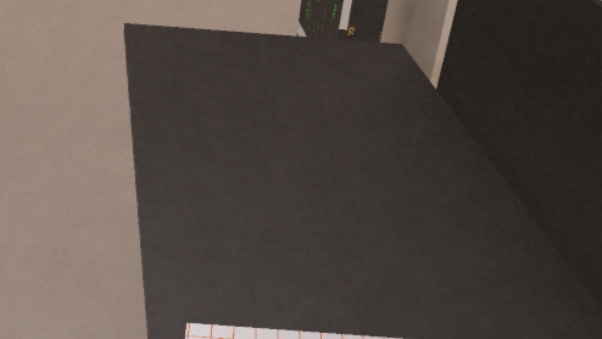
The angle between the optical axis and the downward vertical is 61°.
